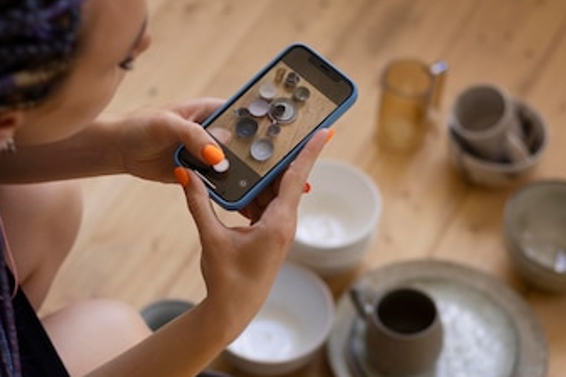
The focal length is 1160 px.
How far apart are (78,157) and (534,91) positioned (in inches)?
33.8

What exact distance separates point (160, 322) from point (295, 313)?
7.0 inches

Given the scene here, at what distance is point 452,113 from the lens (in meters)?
1.67

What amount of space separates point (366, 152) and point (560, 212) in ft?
0.95

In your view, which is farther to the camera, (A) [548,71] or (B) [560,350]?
(A) [548,71]

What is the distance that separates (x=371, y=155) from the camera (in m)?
1.70

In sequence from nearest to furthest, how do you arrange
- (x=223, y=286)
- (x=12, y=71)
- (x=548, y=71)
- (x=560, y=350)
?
1. (x=12, y=71)
2. (x=223, y=286)
3. (x=560, y=350)
4. (x=548, y=71)

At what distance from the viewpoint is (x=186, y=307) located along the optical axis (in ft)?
4.80

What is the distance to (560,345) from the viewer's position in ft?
4.93

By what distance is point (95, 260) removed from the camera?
1.58 meters

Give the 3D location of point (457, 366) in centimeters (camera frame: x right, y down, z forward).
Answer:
(22, 22, 146)

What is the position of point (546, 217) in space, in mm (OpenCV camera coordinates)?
(365, 41, 1614)

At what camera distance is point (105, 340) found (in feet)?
3.92

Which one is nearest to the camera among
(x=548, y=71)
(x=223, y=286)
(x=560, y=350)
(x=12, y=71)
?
(x=12, y=71)

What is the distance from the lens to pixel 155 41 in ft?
5.96

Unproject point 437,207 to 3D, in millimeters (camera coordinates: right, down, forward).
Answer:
(217, 27, 1642)

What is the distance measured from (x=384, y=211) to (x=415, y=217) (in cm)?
4

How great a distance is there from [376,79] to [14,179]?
766mm

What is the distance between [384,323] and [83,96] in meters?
0.69

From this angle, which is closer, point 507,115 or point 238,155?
point 238,155

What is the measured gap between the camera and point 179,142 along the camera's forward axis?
1108 millimetres

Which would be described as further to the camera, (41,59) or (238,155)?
(238,155)

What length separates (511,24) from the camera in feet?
6.09
